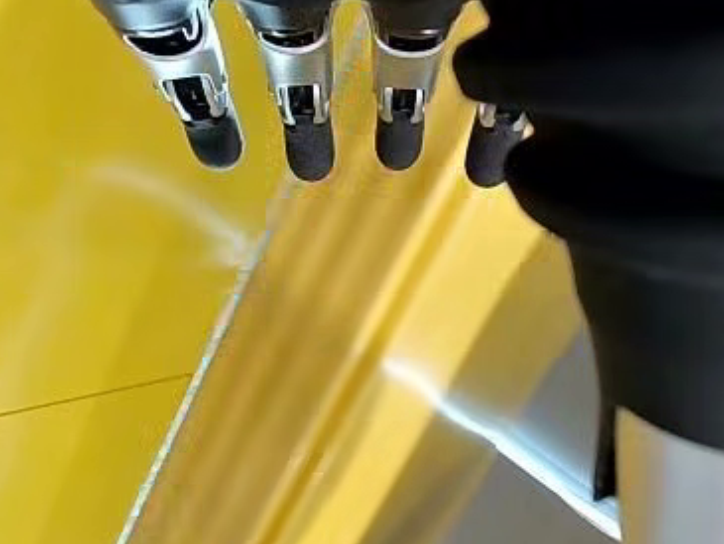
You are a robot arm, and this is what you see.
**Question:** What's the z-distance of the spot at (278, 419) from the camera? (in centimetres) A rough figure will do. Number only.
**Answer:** 18

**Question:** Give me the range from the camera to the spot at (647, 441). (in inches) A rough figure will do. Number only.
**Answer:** 3

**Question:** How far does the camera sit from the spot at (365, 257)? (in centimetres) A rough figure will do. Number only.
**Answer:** 17

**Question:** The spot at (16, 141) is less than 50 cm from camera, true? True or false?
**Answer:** True

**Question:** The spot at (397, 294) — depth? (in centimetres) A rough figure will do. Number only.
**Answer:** 17

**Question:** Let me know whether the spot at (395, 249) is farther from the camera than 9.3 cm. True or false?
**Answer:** True

